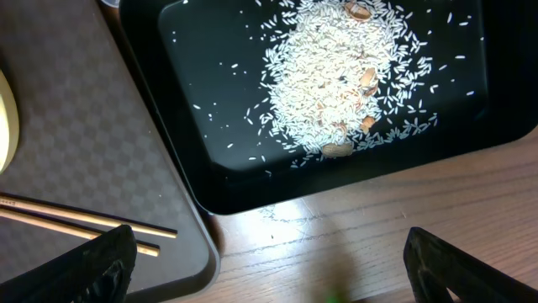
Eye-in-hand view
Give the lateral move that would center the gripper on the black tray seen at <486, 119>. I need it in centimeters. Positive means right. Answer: +19.1
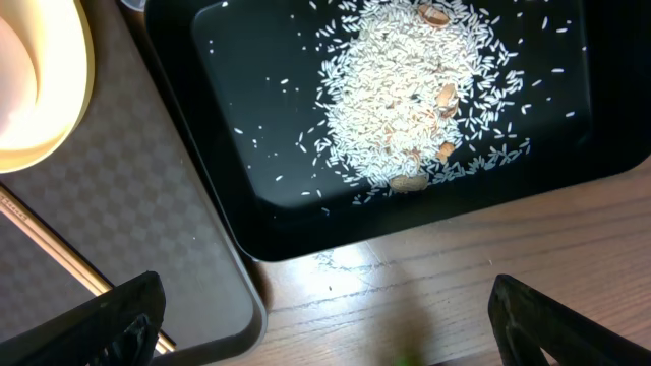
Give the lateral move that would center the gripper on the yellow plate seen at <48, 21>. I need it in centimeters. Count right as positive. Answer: -18.9
